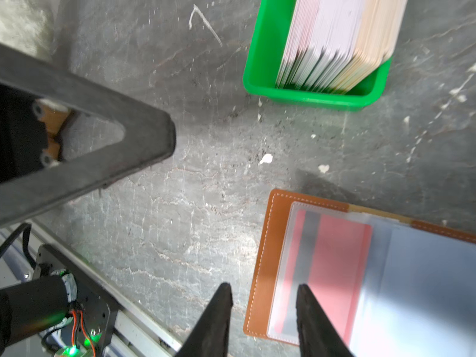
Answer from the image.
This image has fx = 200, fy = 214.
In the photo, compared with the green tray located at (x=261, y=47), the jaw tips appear lower.
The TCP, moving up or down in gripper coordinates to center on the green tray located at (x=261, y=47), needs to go 10 centimeters up.
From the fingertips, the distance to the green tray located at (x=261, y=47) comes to 15 centimeters.
